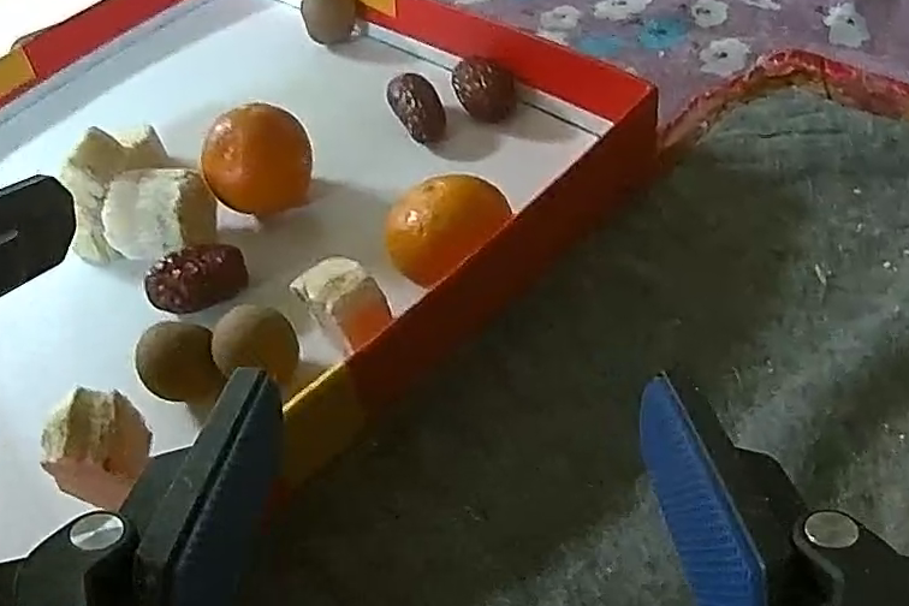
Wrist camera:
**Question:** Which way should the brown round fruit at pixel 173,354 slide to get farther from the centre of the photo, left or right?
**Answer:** left

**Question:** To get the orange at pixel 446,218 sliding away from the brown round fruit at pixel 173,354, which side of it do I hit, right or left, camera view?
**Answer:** left

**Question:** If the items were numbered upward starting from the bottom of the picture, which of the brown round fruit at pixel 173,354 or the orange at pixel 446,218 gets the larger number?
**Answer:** the orange

